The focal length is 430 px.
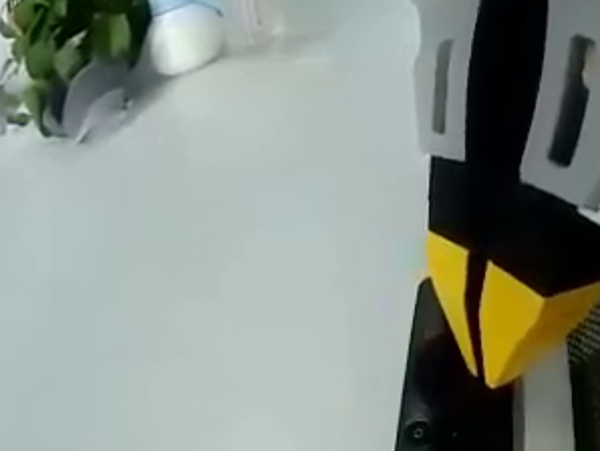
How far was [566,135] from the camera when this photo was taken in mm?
72

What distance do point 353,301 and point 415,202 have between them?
0.073m

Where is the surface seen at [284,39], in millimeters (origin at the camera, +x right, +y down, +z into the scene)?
(-41, -275, 595)

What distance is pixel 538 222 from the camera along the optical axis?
3.38 inches

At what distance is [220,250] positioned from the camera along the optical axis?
240 mm

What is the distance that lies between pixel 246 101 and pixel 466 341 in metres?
0.352

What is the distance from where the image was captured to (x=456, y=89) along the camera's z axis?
0.334 ft

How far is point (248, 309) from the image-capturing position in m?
0.200

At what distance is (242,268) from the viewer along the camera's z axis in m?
0.223

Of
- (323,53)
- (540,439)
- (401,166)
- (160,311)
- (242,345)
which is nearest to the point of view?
(540,439)

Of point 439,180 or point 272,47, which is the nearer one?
point 439,180

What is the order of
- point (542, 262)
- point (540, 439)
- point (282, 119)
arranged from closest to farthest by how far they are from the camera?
1. point (542, 262)
2. point (540, 439)
3. point (282, 119)

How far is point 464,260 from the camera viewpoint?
110mm

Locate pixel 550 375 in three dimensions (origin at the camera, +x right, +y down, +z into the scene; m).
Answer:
(0.090, 0.055, 0.129)

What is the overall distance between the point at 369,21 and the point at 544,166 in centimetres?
59.9

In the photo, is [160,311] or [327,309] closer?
[327,309]

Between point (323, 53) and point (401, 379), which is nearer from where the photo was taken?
point (401, 379)

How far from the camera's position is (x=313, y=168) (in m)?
0.281

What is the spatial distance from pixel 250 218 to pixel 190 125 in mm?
196

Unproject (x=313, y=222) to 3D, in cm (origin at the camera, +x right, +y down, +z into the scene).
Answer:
(0.7, -0.2, 23.6)

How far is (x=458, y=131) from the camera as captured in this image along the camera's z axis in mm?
104

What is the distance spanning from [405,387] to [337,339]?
4.8cm

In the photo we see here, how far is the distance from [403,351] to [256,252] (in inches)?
4.01
